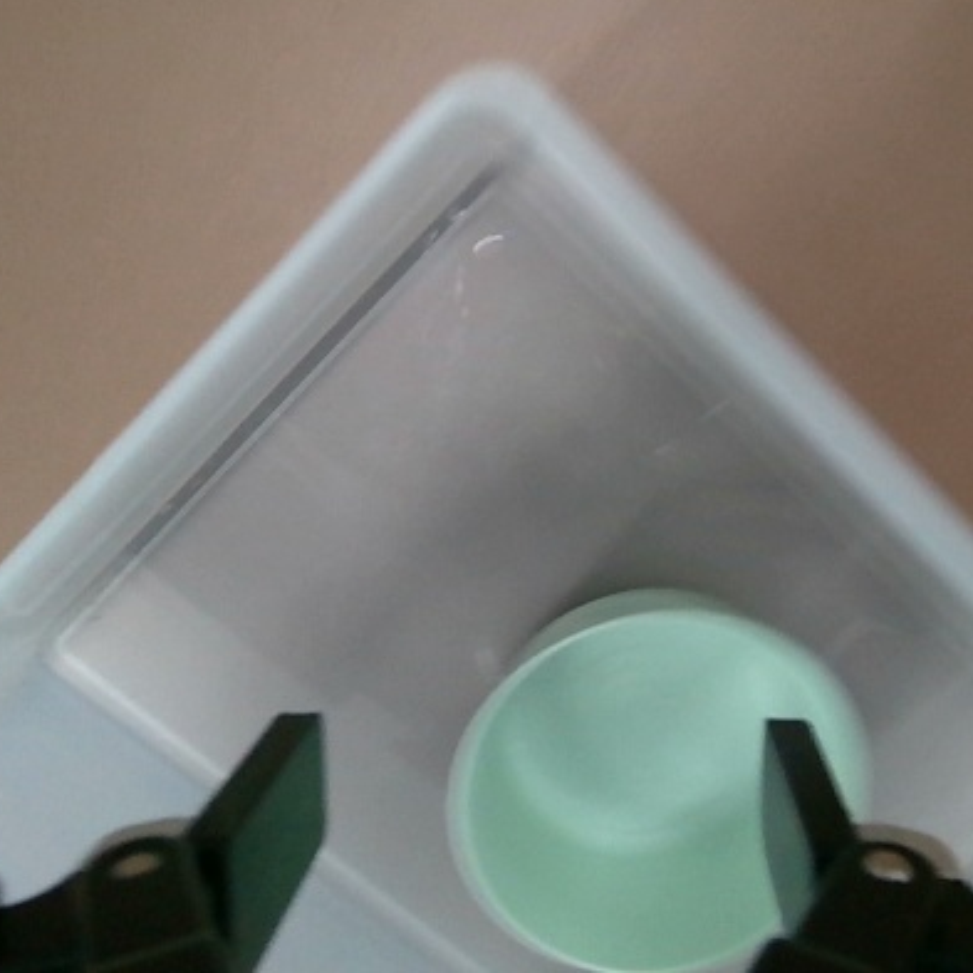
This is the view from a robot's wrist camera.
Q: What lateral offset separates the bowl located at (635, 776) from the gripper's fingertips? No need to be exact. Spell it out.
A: right twenty-one millimetres
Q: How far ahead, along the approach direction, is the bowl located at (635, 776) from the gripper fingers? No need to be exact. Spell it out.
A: one hundred sixty-one millimetres
